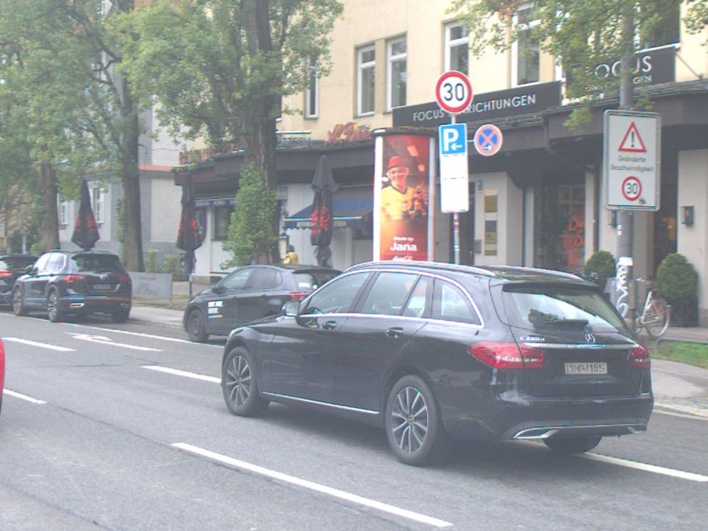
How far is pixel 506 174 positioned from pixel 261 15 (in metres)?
7.79

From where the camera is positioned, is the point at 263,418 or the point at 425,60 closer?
the point at 263,418

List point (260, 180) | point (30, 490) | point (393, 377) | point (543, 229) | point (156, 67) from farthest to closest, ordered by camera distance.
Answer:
1. point (543, 229)
2. point (260, 180)
3. point (156, 67)
4. point (393, 377)
5. point (30, 490)

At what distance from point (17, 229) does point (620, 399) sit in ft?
231

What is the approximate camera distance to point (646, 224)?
82.7 ft

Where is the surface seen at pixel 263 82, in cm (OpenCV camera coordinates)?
(-225, -432, 2711)

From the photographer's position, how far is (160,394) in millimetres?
12042

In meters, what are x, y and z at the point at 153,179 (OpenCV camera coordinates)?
(-9.94, -4.05, 54.59)

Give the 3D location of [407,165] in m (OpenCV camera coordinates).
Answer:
(1.18, -2.09, 24.14)

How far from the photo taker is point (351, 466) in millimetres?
8133

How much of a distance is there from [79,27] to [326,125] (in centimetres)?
855

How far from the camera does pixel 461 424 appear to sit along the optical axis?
303 inches

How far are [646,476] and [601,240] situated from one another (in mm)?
19512

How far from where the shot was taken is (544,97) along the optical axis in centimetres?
2742

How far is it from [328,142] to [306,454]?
91.3 feet

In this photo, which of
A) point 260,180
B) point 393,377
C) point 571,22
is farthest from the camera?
point 260,180

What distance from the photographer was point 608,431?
24.5 ft

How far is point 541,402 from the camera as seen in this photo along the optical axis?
7265mm

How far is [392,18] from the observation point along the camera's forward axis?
3476 centimetres

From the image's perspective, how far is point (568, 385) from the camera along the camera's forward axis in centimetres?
725

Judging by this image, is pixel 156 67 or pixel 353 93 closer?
pixel 156 67

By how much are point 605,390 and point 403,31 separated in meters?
27.9

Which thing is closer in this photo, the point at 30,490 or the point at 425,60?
the point at 30,490
